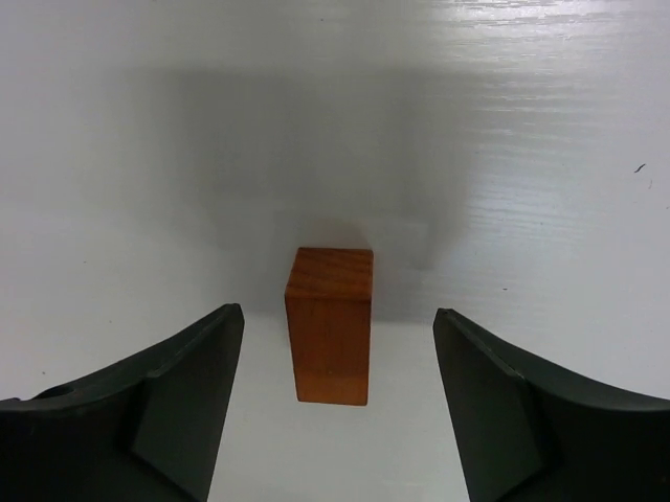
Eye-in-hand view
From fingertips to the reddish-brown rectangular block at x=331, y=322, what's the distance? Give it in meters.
0.006 meters
